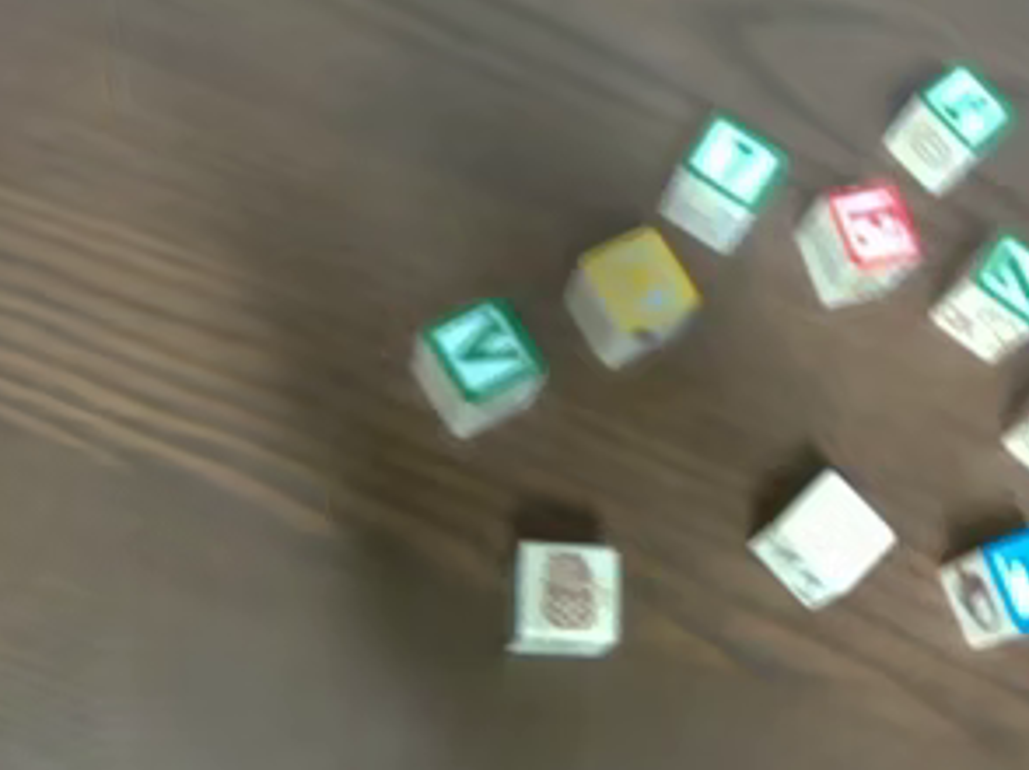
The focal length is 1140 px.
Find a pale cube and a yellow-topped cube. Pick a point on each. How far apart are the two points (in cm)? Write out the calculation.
Pale cube: pixel (824, 540), depth ≈ 37.2 cm
Yellow-topped cube: pixel (631, 295), depth ≈ 38.3 cm
Offset across the image ≈ 10.3 cm
Depth offset = 38.3 - 37.2 = 1.1 cm
Distance = √(offset across the image² + depth offset²) = √(10.3² + 1.1²) = 10.4 cm
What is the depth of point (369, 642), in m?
0.366
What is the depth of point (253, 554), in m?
0.366
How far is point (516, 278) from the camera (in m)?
0.410
